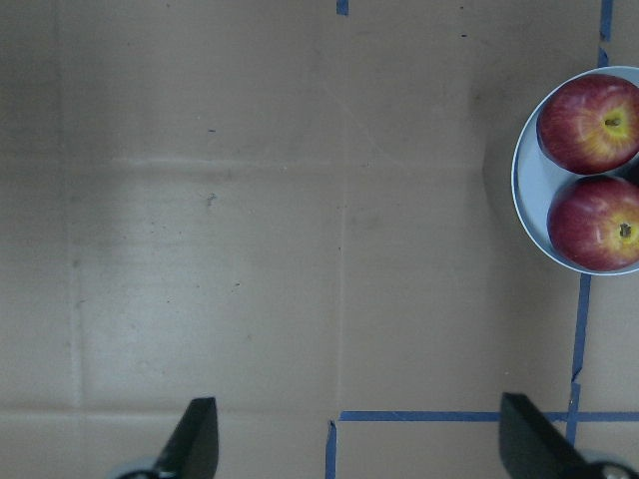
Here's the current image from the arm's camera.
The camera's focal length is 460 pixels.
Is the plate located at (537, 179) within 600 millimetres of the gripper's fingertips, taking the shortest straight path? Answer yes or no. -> yes
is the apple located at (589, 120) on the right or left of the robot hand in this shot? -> right
